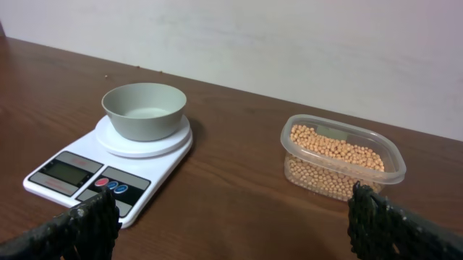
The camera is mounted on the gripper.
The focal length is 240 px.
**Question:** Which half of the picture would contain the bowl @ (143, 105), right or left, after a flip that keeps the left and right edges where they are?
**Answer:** Left

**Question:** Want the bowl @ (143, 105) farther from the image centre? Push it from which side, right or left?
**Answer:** Right

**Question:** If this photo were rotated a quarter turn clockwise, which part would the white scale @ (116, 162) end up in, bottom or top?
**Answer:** Top

